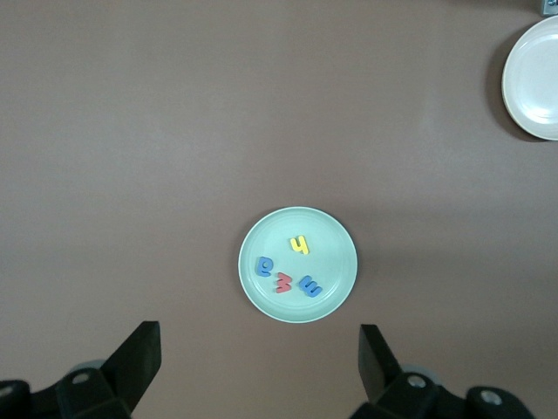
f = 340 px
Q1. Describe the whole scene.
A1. A round mint-green plate holding four small colourful number- or letter-shaped pieces sits on a plain greyish-brown surface. Part of a white plate is visible at the upper right, next to a bit of another object at the corner. Black gripper parts reach in from the bottom left and bottom right.

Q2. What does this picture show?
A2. It shows a view from above of a tabletop with a plate of small colourful character-shaped pieces, part of another plate, and dark gripper parts at the bottom edge.

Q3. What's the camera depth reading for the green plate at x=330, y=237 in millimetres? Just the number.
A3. 584

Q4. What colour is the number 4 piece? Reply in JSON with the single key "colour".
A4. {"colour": "yellow"}

